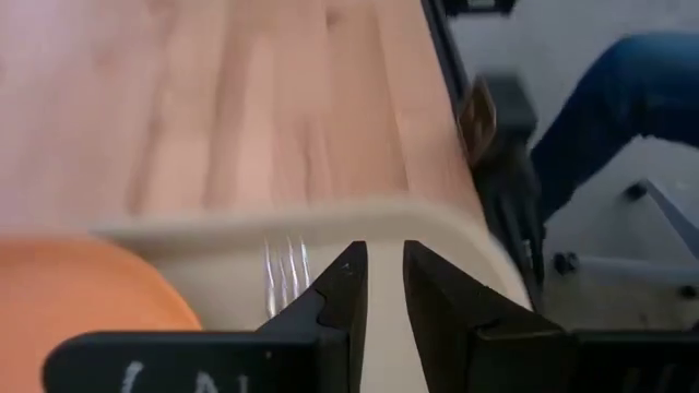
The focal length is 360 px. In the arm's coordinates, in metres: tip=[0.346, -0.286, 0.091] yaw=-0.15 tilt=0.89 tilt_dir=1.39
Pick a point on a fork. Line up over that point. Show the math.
Fork: pixel (287, 282)
Where the gripper would land: (364, 328)
Gap right in the image ≈ -0.044 m
Gap up in the image ≈ 0.026 m
Image right, in the arm's axes = (cos(yaw), sin(yaw)) = (cos(-0.15), sin(-0.15)) = (0.989, -0.149)
Image up, in the arm's axes = (-sin(yaw), cos(yaw)) = (0.149, 0.989)
Move = gap right × image right + gap up × image up = -0.044 × (0.989, -0.149) + 0.026 × (0.149, 0.989) = (-0.040, 0.032) m
New position = tip + move = (0.346, -0.286) + (-0.040, 0.032) = (0.306, -0.254) m
Distance to move = √((-0.040)² + 0.032²) = 0.051 m
Lined up already (within 0.02 m)? 0.051 ≥ 0.02, so no
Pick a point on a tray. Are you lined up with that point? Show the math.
Tray: pixel (204, 250)
Where the gripper would land: (364, 328)
Gap right in the image ≈ -0.097 m
Gap up in the image ≈ 0.045 m
Image right, in the arm's axes = (cos(yaw), sin(yaw)) = (cos(-0.15), sin(-0.15)) = (0.989, -0.149)
Image up, in the arm's axes = (-sin(yaw), cos(yaw)) = (0.149, 0.989)
Move = gap right × image right + gap up × image up = -0.097 × (0.989, -0.149) + 0.045 × (0.149, 0.989) = (-0.089, 0.059) m
New position = tip + move = (0.346, -0.286) + (-0.089, 0.059) = (0.257, -0.227) m
Distance to move = √((-0.089)² + 0.059²) = 0.107 m
Lined up (within 0.02 m)? 0.107 ≥ 0.02, so no
